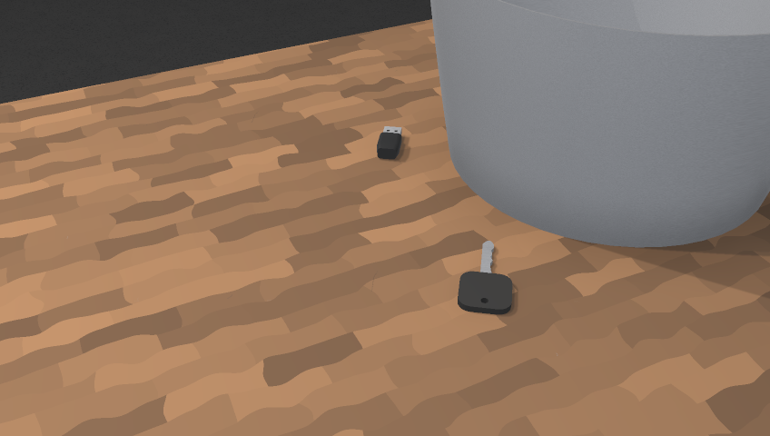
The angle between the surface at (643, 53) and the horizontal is 84°.
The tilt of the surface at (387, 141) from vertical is 88°.
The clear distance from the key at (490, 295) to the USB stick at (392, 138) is 10 cm.
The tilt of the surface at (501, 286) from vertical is 90°.
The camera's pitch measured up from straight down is 53°.
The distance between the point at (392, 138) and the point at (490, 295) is 16 cm.
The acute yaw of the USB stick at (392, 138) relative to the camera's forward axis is 8°.
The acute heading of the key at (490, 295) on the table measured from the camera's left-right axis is 81°.
